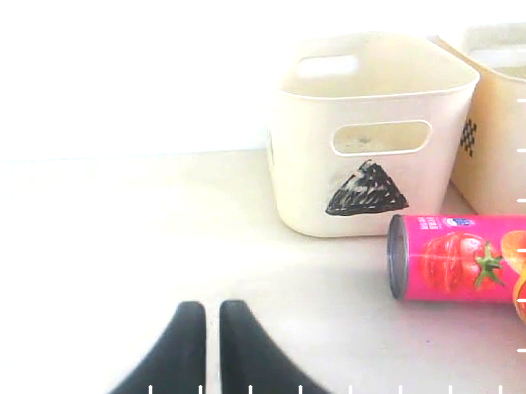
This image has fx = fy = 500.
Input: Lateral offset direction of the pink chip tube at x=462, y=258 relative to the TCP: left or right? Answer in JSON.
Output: {"result": "right"}
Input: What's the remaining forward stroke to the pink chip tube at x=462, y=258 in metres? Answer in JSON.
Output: {"result_m": 0.226}
